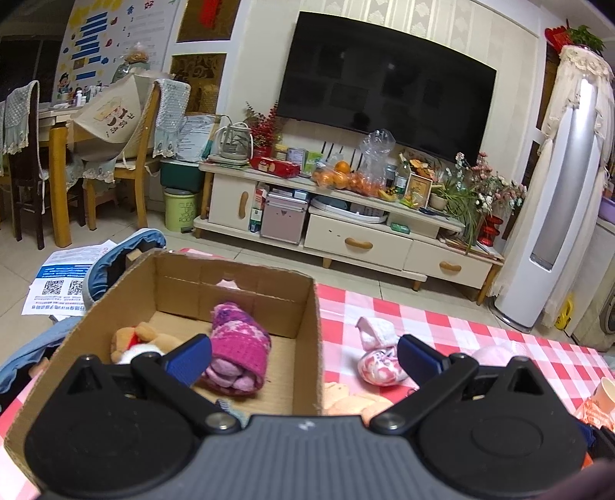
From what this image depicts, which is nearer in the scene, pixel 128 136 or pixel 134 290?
pixel 134 290

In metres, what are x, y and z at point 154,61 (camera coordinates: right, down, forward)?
(-0.972, -1.332, 1.284)

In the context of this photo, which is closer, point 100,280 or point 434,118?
point 100,280

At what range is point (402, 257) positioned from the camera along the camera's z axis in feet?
4.362

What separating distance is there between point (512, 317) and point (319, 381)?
1581mm

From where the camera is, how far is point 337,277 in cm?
136.8

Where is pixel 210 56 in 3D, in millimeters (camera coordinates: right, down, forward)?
(-558, -1235, 1259)

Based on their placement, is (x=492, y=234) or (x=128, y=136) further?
(x=492, y=234)

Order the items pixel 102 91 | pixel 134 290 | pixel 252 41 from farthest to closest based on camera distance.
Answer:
pixel 252 41 → pixel 102 91 → pixel 134 290

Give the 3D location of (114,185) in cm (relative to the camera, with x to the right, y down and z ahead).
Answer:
(-120.4, -52.7, 145.6)

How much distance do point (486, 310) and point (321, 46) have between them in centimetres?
168.1

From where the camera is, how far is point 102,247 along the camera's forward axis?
1.907 ft

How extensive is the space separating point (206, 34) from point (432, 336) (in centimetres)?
185.8

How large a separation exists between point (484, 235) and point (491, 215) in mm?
126

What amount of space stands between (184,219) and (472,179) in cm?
157.7

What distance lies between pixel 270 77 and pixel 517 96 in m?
1.429

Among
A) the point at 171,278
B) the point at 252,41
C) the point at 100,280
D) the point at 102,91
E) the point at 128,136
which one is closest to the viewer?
the point at 171,278

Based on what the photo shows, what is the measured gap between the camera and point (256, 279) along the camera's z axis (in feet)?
1.056

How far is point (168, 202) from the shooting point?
140.3 cm

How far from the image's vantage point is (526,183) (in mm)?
1253

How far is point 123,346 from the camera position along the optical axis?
0.702 ft

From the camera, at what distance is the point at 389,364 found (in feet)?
0.983

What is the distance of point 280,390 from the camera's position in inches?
11.06
